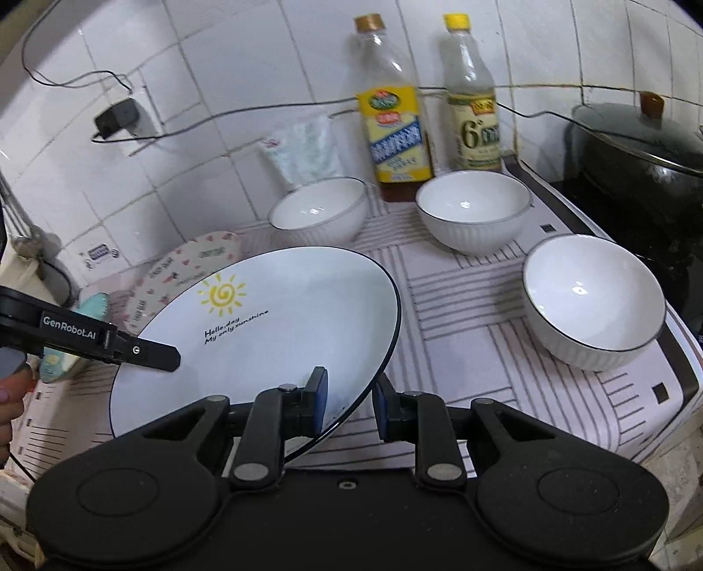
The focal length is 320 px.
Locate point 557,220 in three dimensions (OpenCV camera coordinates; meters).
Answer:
(0.248, -0.096, 0.324)

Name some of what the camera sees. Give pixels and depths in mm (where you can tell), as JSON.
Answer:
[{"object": "plastic bag", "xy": [303, 152], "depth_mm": 403}, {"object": "lid", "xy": [646, 149]}, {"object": "teal dish", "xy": [53, 365]}]

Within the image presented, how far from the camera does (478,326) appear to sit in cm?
25.6

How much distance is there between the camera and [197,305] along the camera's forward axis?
23.1 centimetres

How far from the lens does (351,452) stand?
0.209 meters

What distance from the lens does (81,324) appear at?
133 millimetres

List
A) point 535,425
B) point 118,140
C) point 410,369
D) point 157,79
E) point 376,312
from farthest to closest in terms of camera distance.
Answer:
point 118,140
point 157,79
point 410,369
point 376,312
point 535,425

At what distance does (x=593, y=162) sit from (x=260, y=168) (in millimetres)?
471

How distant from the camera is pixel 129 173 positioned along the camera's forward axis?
1.391 ft

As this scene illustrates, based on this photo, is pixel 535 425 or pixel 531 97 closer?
pixel 535 425

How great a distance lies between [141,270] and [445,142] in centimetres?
55.8

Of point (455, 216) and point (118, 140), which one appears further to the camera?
point (118, 140)

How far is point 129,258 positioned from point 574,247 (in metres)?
0.693

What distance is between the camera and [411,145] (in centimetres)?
36.3

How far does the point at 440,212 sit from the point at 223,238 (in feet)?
0.973

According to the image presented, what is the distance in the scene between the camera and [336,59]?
352 millimetres

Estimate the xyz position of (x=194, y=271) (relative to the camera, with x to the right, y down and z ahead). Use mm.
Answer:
(-226, -43, 439)

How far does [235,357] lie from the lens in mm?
203
